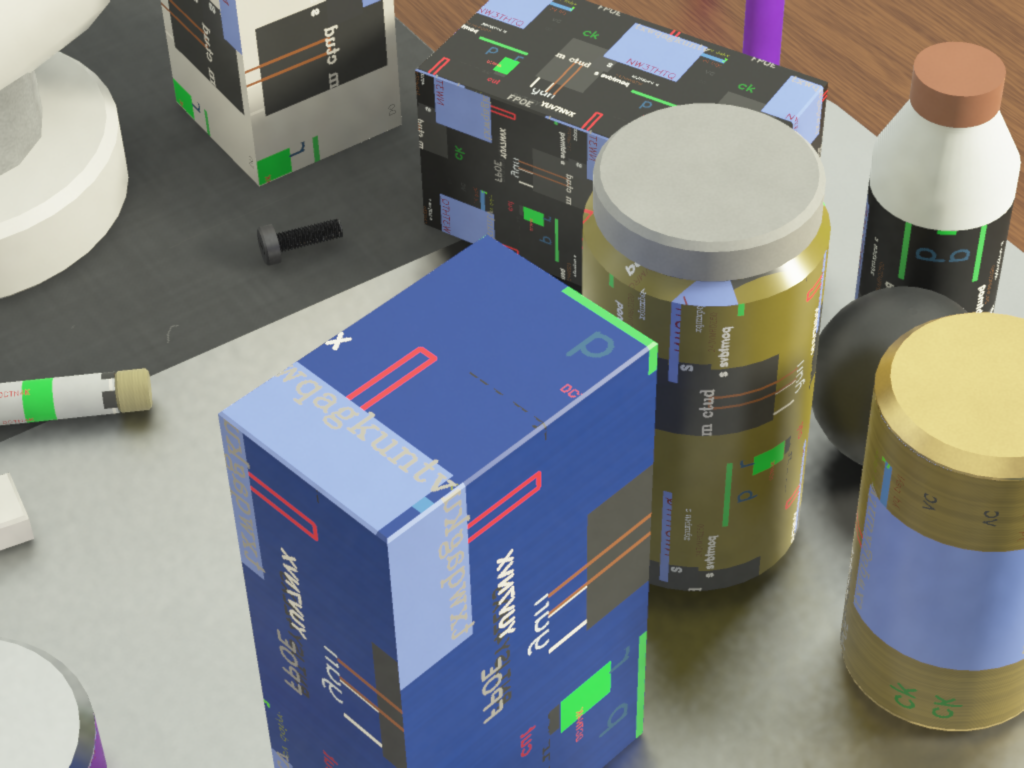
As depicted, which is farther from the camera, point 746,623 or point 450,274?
point 746,623

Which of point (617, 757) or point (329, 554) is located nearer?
point (329, 554)

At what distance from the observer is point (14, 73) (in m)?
0.803

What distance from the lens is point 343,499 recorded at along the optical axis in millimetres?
529

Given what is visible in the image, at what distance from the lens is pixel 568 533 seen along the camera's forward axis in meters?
0.583

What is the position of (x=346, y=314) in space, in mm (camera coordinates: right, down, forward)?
(-62, -26, 824)

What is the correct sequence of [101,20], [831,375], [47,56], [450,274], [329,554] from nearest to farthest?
[329,554] → [450,274] → [831,375] → [47,56] → [101,20]

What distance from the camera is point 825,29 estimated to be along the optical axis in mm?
2001

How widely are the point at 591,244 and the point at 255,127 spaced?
0.251 metres

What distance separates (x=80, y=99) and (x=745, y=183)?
13.10 inches

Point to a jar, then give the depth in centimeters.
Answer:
(722, 320), 63.3 centimeters

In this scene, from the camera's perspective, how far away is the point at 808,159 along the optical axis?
0.644 metres

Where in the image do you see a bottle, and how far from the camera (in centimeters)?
[943,183], 73.2 centimeters

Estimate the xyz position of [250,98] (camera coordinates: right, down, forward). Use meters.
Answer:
(-0.101, -0.110, 0.848)

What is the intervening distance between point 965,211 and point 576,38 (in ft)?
0.548

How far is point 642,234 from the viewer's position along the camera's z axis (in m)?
0.624

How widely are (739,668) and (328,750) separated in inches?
5.92

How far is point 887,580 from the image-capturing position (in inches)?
25.51

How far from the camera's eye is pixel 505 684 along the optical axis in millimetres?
600
